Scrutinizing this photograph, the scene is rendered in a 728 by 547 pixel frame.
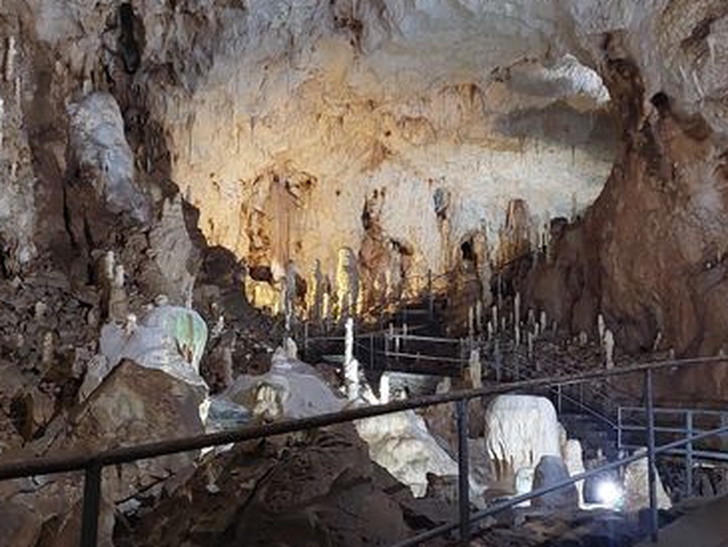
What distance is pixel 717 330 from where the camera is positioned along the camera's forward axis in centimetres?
1545

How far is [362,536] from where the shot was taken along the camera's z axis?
16.4 feet

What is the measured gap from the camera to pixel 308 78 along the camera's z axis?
60.3ft

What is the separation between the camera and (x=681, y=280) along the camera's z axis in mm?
16589

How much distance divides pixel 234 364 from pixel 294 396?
16.6ft

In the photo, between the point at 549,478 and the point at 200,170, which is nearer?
the point at 549,478

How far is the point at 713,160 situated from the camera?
49.4 feet

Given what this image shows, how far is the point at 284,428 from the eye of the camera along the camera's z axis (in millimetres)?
2362

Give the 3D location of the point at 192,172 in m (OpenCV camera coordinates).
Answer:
(-4.43, -2.59, 20.83)

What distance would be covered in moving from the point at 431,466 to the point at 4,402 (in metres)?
7.03

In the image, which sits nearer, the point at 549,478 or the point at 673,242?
the point at 549,478

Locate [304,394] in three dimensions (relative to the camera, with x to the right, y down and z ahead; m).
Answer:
(-0.95, 1.93, 12.67)

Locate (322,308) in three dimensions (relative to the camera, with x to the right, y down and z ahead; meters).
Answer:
(-1.35, 1.15, 25.89)

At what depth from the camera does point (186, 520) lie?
20.4 ft

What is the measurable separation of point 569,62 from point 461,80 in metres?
2.52

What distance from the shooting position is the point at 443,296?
84.9 feet

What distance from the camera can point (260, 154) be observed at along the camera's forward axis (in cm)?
2163

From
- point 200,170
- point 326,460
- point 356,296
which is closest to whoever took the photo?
point 326,460

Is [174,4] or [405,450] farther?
[174,4]

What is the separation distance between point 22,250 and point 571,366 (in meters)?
12.0

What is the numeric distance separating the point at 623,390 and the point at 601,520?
1220 centimetres

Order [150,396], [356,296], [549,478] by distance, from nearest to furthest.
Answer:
[549,478]
[150,396]
[356,296]

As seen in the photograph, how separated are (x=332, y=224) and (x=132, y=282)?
938cm
